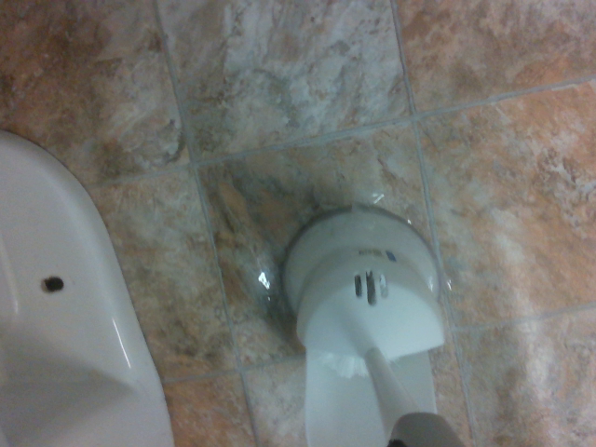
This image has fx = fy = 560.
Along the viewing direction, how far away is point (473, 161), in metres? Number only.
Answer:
0.494
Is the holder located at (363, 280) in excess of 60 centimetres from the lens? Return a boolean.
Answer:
False
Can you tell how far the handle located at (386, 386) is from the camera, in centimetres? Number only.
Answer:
28.0
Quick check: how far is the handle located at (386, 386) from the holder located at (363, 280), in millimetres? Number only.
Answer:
88
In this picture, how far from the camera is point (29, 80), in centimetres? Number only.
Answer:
50.6
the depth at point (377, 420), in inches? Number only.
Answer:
16.6
